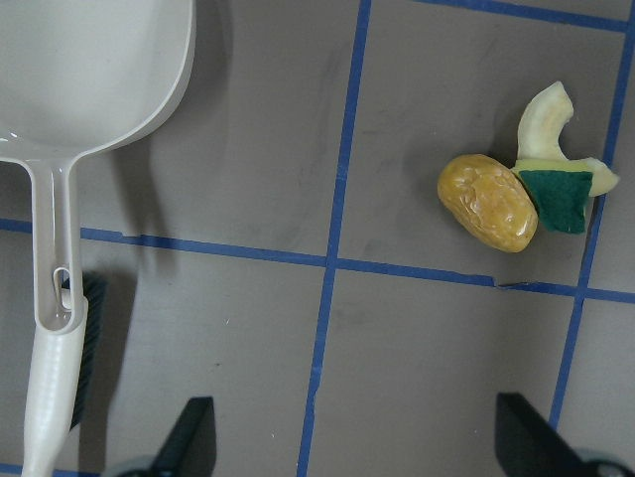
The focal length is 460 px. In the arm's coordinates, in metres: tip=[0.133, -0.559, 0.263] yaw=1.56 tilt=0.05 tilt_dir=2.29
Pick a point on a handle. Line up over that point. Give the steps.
Handle: pixel (56, 223)
Spot straight below the gripper: (324, 283)
Offset right in the picture ≈ -0.198 m
Offset up in the picture ≈ 0.062 m
Picture right, in the arm's axes = (cos(yaw), sin(yaw)) = (cos(1.56), sin(1.56)) = (0.011, 1.000)
Picture up, in the arm's axes = (-sin(yaw), cos(yaw)) = (-1.000, 0.011)
Move = offset right * picture right + offset up * picture up = -0.198 * (0.011, 1.000) + 0.062 * (-1.000, 0.011) = (-0.064, -0.197) m
New position = tip + move = (0.133, -0.559) + (-0.064, -0.197) = (0.069, -0.756) m
Length of the move = sqrt((-0.064)^2 + (-0.197)^2) = 0.207 m
Lined up before the move (within 0.02 m)? 0.207 >= 0.02, so no
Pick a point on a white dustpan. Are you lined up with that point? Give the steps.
White dustpan: pixel (95, 70)
Spot straight below the gripper: (324, 283)
Offset right in the picture ≈ -0.192 m
Offset up in the picture ≈ 0.190 m
Picture right, in the arm's axes = (cos(yaw), sin(yaw)) = (cos(1.56), sin(1.56)) = (0.011, 1.000)
Picture up, in the arm's axes = (-sin(yaw), cos(yaw)) = (-1.000, 0.011)
Move = offset right * picture right + offset up * picture up = -0.192 * (0.011, 1.000) + 0.190 * (-1.000, 0.011) = (-0.192, -0.190) m
New position = tip + move = (0.133, -0.559) + (-0.192, -0.190) = (-0.059, -0.749) m
Length of the move = sqrt((-0.192)^2 + (-0.190)^2) = 0.270 m
Lined up (within 0.02 m)? 0.270 >= 0.02, so no
